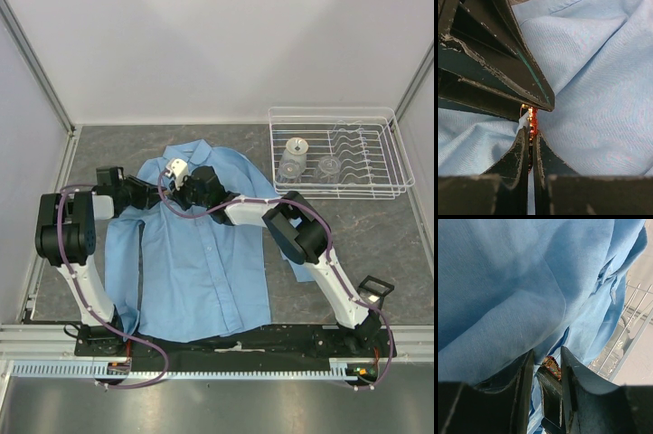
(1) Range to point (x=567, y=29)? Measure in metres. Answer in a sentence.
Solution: Its depth is about 0.18 m.
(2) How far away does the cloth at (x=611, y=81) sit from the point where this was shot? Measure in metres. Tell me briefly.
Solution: 0.18 m or so.
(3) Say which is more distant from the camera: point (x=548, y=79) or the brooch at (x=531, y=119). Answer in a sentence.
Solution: Point (x=548, y=79) is the more distant one.
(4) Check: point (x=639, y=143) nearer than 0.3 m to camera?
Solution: yep
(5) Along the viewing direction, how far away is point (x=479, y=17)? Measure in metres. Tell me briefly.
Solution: About 0.12 m.
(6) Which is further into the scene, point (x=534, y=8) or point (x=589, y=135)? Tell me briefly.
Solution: Point (x=534, y=8), I'd say.
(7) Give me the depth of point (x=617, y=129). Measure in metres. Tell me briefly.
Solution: Close to 0.17 m.
